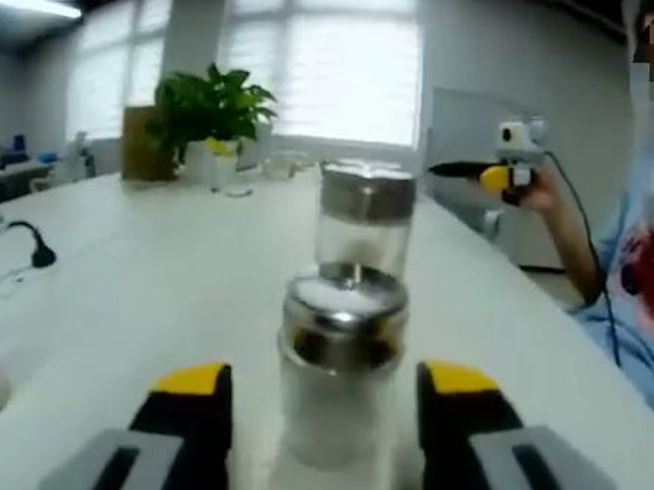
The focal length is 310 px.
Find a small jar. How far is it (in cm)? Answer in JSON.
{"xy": [367, 198], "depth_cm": 14.9}
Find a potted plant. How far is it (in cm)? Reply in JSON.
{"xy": [208, 111], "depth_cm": 76.8}
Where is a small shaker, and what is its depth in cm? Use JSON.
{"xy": [344, 312], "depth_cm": 8.9}
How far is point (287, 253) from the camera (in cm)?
37.9
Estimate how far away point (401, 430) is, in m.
0.14
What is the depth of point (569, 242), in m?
0.40
